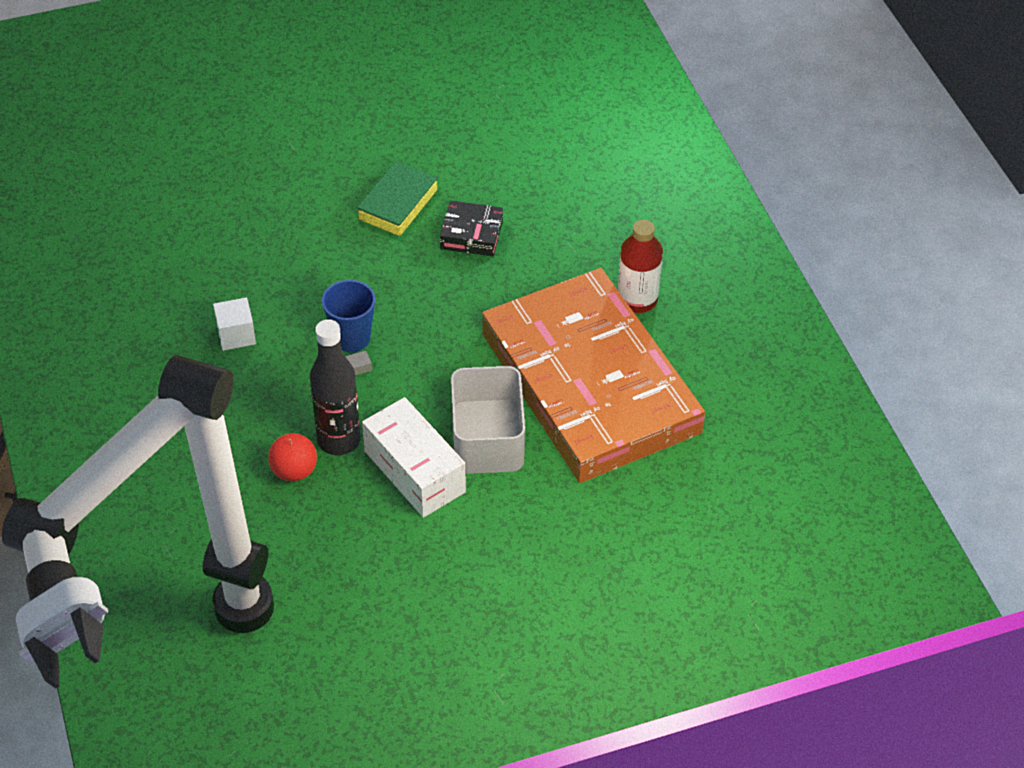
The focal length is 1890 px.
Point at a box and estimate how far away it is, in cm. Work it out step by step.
Pixel: (414, 457)
Opposite edges: (377, 414), (452, 499)
Apparent size = sqrt((452 - 377)^2 + (499 - 414)^2) = 113 px
Actual size ≈ 15.2 cm
Distance = focal length * actual size / apparent size = 1890 * 15.2 / 113 = 254.2 cm
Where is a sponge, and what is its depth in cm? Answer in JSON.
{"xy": [397, 198], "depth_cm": 285.9}
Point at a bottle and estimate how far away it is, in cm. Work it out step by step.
Pixel: (334, 394)
Opposite edges: (311, 389), (355, 385)
Apparent size = sqrt((355 - 311)^2 + (389 - 385)^2) = 44 px
Actual size ≈ 5.8 cm
Distance = focal length * actual size / apparent size = 1890 * 5.8 / 44 = 249.1 cm
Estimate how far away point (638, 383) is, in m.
2.607
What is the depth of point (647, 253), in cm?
266.8
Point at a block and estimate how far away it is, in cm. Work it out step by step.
Pixel: (234, 324)
Opposite edges: (230, 301), (239, 346)
Apparent size = sqrt((239 - 230)^2 + (346 - 301)^2) = 46 px
Actual size ≈ 6.5 cm
Distance = focal length * actual size / apparent size = 1890 * 6.5 / 46 = 267.1 cm
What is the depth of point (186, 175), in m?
2.924
